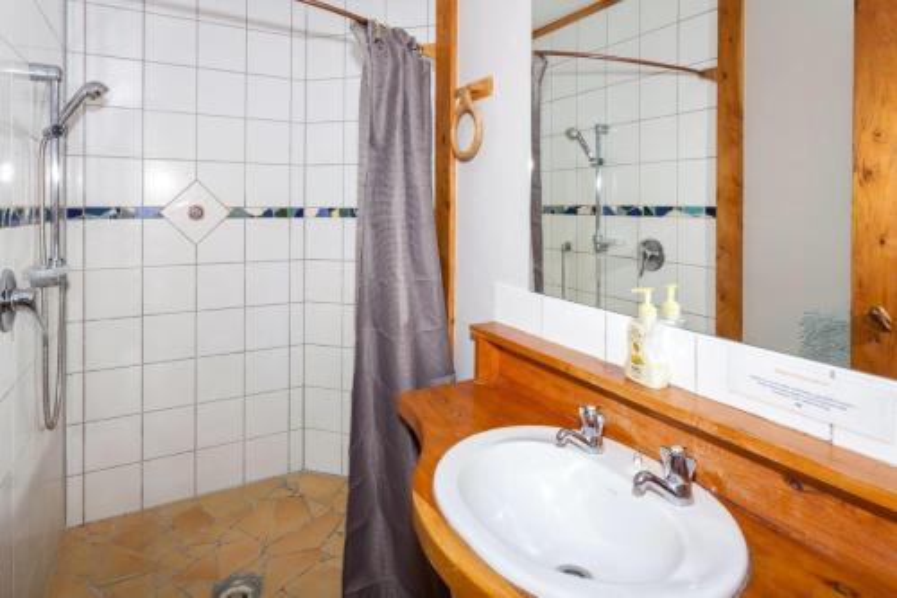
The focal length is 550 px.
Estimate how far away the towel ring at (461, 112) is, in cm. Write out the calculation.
Edges: (467, 86), (467, 162)
Real span ≈ 24.1 cm
Span in pixels = 162 - 86 = 76 px
Distance = focal length · real span / span in pixels = 550 · 24.1 / 76 = 174.4 cm
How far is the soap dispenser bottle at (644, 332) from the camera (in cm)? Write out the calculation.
Edges: (647, 287), (647, 387)
Real span ≈ 20.1 cm
Span in pixels = 387 - 287 = 100 px
Distance = focal length · real span / span in pixels = 550 · 20.1 / 100 = 110.5 cm
